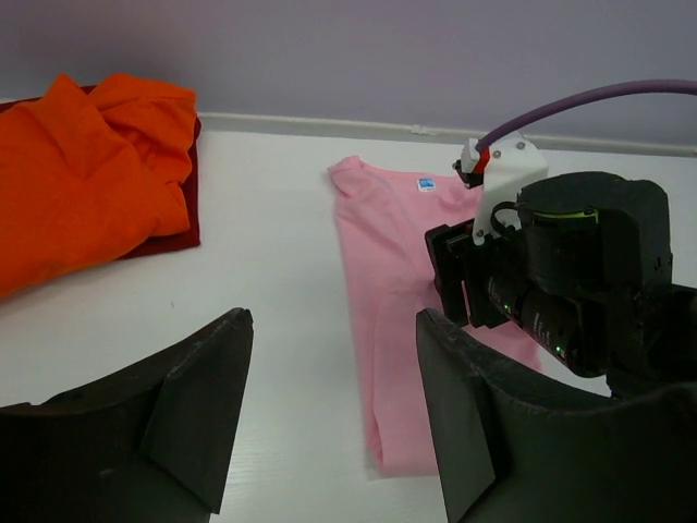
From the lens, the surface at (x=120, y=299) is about 42.3 centimeters away.
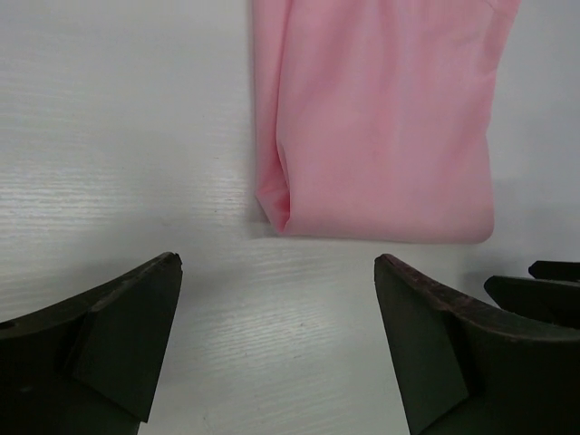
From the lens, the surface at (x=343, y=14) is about 23.5 centimeters away.
